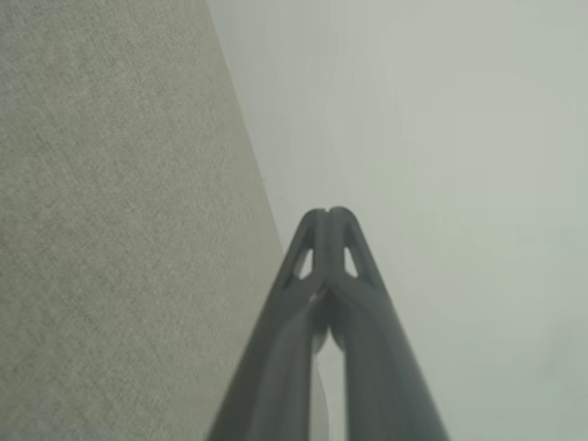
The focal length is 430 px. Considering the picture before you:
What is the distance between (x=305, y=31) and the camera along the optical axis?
1.838 ft

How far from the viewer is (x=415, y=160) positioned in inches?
25.75

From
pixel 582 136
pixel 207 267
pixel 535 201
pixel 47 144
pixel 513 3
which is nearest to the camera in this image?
pixel 47 144

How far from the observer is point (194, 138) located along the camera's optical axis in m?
0.309

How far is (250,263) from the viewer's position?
1.262 feet

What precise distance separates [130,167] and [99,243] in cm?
4.6

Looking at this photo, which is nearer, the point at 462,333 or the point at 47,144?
the point at 47,144

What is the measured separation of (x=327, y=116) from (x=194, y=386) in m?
0.447

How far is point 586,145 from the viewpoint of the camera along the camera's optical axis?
0.586 meters

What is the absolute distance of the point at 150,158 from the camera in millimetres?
254

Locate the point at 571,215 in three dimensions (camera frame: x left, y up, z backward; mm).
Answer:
(-457, 7, -661)

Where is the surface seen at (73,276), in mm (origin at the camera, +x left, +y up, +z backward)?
(94, -24, -198)

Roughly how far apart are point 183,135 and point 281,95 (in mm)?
358

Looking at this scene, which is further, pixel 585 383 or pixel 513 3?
pixel 585 383

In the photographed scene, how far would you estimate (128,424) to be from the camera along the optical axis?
0.229 meters

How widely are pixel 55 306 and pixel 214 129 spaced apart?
0.187m

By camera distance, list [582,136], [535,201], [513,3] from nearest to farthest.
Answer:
[513,3]
[582,136]
[535,201]

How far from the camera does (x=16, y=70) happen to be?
17.3 cm

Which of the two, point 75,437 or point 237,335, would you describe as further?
point 237,335

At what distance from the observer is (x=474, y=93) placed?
0.574m

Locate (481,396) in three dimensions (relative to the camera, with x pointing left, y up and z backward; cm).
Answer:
(-43.8, -41.3, -99.0)

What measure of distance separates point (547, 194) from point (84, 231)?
0.670 m

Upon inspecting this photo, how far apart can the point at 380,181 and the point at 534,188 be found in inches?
9.71
